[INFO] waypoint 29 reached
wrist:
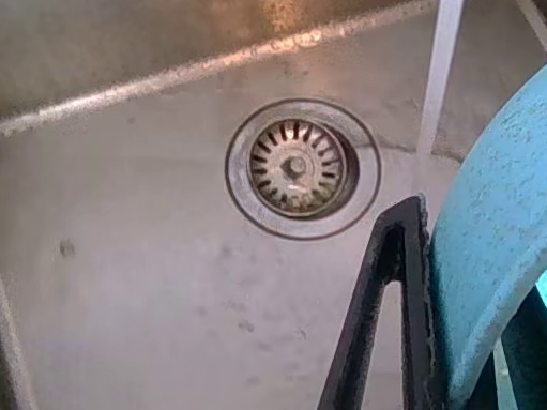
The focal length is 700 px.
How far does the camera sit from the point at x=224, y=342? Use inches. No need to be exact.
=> 19 inches
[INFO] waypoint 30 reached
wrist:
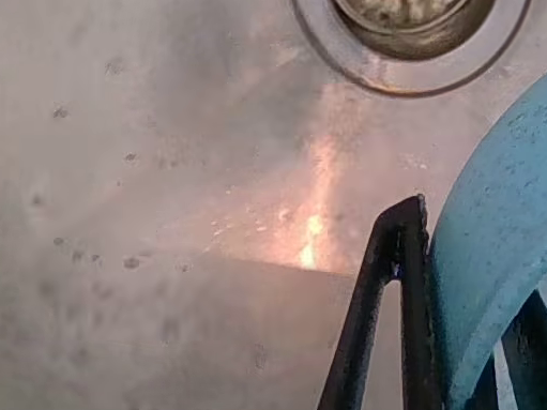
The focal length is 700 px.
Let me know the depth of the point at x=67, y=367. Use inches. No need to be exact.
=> 14 inches
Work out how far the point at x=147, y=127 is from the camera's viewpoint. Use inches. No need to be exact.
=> 13 inches
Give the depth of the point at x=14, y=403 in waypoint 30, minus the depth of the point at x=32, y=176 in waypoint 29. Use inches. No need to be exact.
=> -8 inches
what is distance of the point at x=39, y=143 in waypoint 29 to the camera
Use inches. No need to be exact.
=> 22 inches
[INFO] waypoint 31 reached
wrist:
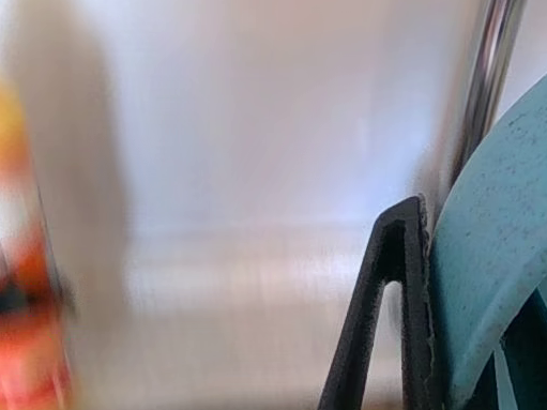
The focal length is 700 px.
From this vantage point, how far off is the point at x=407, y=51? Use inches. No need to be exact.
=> 18 inches
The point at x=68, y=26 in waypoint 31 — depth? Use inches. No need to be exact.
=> 17 inches
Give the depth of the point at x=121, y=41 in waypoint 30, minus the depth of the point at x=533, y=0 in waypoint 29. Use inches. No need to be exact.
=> -10 inches
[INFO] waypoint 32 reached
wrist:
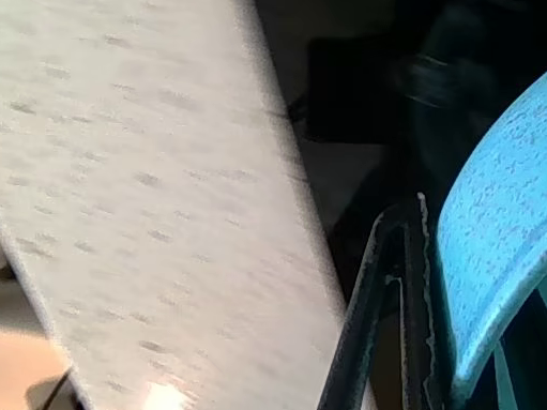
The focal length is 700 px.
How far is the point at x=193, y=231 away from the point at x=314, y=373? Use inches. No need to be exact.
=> 3 inches
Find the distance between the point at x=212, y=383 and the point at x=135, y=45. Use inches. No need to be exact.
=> 5 inches
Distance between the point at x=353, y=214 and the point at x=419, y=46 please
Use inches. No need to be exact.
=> 2 inches
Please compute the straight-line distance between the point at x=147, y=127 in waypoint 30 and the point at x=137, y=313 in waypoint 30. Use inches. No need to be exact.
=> 3 inches
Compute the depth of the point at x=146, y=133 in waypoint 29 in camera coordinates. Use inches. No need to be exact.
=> 22 inches
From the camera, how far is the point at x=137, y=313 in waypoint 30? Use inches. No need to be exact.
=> 13 inches
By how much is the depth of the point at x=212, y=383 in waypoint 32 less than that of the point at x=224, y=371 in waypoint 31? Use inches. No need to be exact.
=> 8 inches
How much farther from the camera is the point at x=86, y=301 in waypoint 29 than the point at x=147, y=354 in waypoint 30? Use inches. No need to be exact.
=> 6 inches
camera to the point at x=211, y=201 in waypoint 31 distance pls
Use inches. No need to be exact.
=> 20 inches
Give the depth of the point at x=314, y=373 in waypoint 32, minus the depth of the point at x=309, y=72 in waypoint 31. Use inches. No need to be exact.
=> -8 inches
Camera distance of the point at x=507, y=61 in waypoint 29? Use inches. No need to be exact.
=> 22 inches
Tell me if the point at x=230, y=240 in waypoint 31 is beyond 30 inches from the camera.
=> no
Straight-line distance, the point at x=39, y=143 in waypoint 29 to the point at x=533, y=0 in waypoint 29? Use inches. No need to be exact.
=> 16 inches
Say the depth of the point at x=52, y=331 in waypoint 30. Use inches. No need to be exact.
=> 13 inches
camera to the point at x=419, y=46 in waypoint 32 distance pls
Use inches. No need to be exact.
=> 8 inches
